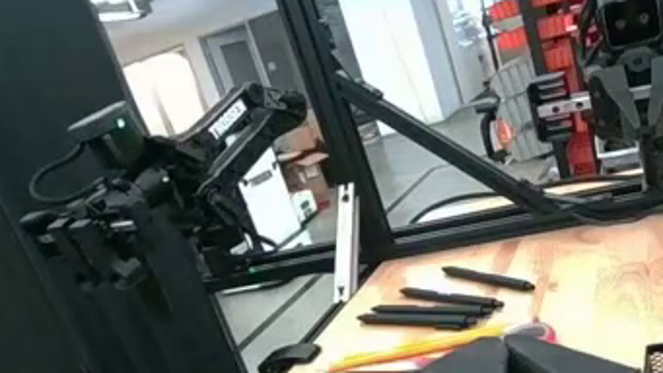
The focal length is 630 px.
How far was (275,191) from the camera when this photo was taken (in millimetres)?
3826

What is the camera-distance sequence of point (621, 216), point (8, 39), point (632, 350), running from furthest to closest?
point (8, 39) → point (621, 216) → point (632, 350)

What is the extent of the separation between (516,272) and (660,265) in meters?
0.143

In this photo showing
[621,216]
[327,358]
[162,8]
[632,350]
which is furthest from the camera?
[162,8]

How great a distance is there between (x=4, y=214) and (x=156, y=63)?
2161 mm

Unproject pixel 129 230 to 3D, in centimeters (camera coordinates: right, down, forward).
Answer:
(-18.1, 4.2, 60.9)

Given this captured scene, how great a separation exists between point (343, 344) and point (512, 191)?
267 mm

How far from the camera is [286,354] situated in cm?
59.0

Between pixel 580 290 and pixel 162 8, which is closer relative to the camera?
pixel 580 290

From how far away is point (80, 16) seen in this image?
1.902m

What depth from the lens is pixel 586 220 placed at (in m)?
0.657

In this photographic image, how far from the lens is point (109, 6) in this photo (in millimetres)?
4021

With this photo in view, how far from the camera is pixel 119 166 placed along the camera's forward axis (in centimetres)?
64.8

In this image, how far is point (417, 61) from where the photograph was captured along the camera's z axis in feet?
13.455

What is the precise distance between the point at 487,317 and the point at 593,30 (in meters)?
0.289

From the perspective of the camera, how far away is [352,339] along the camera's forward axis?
592 millimetres

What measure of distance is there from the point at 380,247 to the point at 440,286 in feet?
0.505

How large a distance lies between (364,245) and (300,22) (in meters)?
0.272

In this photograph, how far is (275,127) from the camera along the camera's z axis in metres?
0.774

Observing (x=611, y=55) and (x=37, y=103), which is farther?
(x=37, y=103)

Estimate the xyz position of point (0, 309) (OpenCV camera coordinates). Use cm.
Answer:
(-94.2, 36.4, 195.9)

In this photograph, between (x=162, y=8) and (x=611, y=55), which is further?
(x=162, y=8)

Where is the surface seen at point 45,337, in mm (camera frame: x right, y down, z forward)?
(-860, 466, 2039)
